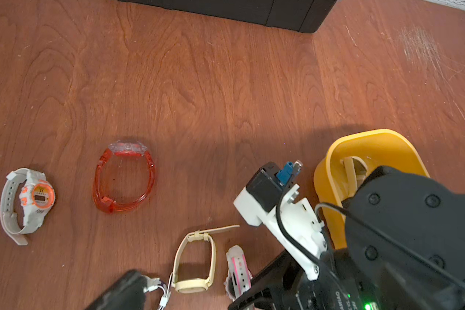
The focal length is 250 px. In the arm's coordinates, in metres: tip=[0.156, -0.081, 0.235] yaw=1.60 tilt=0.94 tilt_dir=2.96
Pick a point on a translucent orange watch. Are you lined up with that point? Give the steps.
Translucent orange watch: at (121, 150)
Spot straight below the gripper: (214, 262)
Offset right in the picture ~ -0.119 m
Offset up in the picture ~ 0.113 m
Picture right, in the arm's axes = (cos(yaw), sin(yaw)) = (cos(1.60), sin(1.60)) = (-0.029, 1.000)
Picture up, in the arm's axes = (-sin(yaw), cos(yaw)) = (-1.000, -0.029)
Move = offset right * picture right + offset up * picture up = -0.119 * (-0.029, 1.000) + 0.113 * (-1.000, -0.029) = (-0.110, -0.122) m
Goal = tip + move = (0.156, -0.081) + (-0.110, -0.122) = (0.046, -0.203) m
Distance to move = sqrt((-0.110)**2 + (-0.122)**2) = 0.164 m
Lined up (within 0.02 m)? 0.164 >= 0.02, so no
